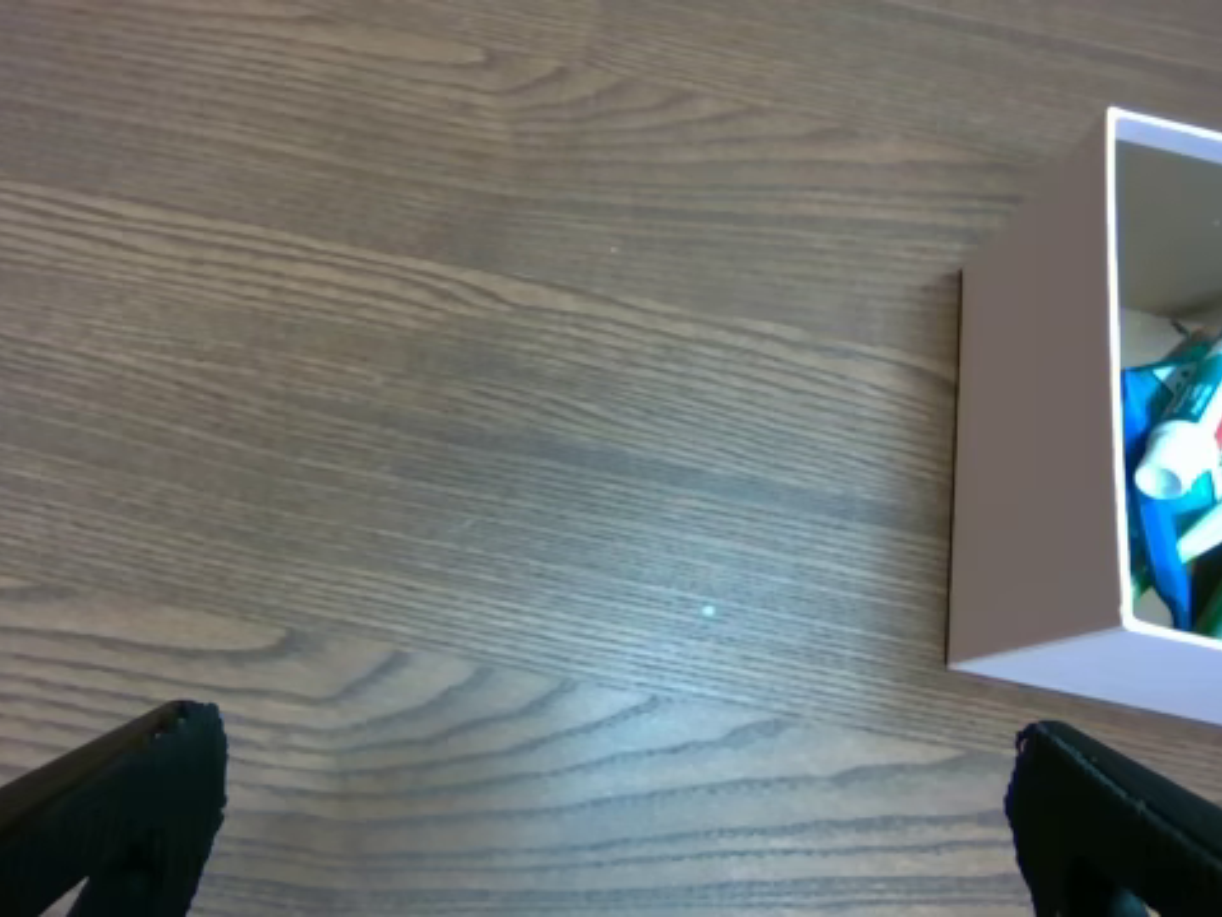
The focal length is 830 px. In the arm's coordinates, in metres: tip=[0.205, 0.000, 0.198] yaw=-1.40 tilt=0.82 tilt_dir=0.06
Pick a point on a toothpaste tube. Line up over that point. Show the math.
Toothpaste tube: pixel (1202, 419)
Going straight down, the gripper lands at: (536, 765)
Gap right in the image ≈ 0.223 m
Gap up in the image ≈ 0.114 m
Image right, in the arm's axes = (cos(yaw), sin(yaw)) = (cos(-1.40), sin(-1.40)) = (0.170, -0.985)
Image up, in the arm's axes = (-sin(yaw), cos(yaw)) = (0.985, 0.170)
Move = gap right * image right + gap up * image up = 0.223 * (0.170, -0.985) + 0.114 * (0.985, 0.170) = (0.150, -0.200) m
Target = tip + move = (0.205, 0.000) + (0.150, -0.200) = (0.355, -0.200) m
Distance to move = sqrt(0.150^2 + (-0.200)^2) = 0.250 m
Already lined up (within 0.02 m)? 0.250 >= 0.02, so no
